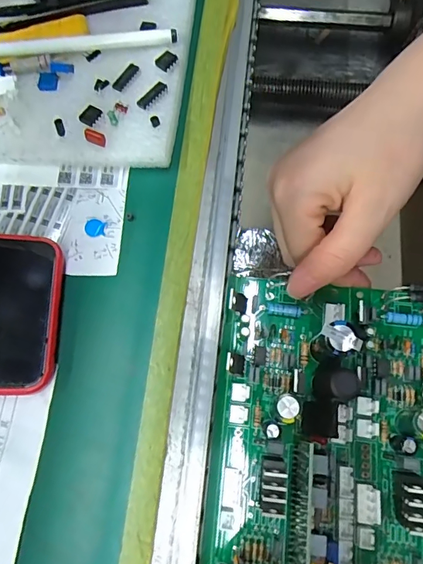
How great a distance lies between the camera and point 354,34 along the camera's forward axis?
15.86 inches

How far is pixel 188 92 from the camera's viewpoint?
24.8cm

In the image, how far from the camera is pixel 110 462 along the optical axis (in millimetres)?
190

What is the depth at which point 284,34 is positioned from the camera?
40.9 cm

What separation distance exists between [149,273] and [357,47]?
13.27 inches

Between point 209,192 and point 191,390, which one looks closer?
point 191,390

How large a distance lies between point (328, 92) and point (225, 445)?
291 mm

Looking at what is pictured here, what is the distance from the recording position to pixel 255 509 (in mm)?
192

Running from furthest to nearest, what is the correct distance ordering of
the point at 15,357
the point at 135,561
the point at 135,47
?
the point at 135,47 > the point at 15,357 > the point at 135,561

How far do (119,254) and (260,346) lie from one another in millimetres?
87

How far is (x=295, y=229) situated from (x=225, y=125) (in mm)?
90

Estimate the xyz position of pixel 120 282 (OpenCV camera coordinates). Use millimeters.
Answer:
(-47, 0, 217)

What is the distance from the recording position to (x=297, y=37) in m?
0.408

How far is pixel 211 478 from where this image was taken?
7.77 inches

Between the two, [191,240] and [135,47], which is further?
[135,47]

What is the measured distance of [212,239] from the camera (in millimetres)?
226

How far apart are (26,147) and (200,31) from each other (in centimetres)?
12.9

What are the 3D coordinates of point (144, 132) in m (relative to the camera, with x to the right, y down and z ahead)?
(-0.036, -0.081, 0.228)

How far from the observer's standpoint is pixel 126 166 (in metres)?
0.233

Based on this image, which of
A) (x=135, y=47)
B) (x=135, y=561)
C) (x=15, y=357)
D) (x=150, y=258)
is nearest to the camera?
(x=135, y=561)

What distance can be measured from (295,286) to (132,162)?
109 mm

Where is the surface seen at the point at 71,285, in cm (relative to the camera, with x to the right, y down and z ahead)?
(-7.3, 0.2, 22.0)
